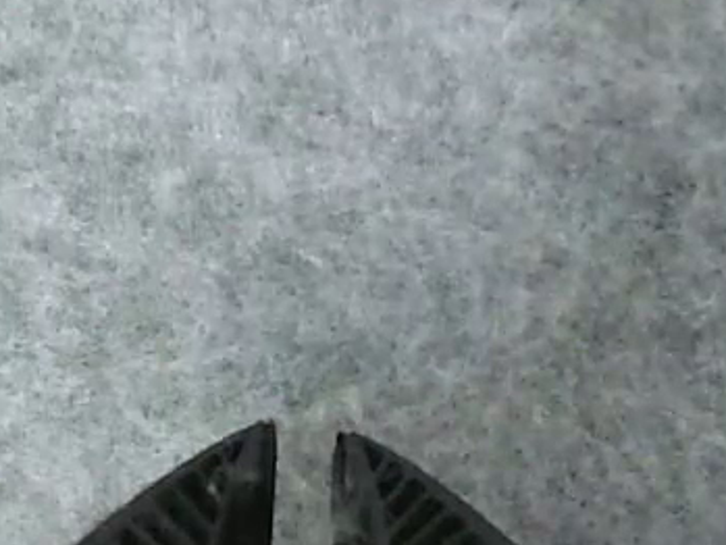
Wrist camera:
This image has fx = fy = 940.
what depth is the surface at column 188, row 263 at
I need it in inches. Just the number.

6

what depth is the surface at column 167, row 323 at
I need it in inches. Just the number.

6

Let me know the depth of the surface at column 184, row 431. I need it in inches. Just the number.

6

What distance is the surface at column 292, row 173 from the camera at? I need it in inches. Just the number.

6

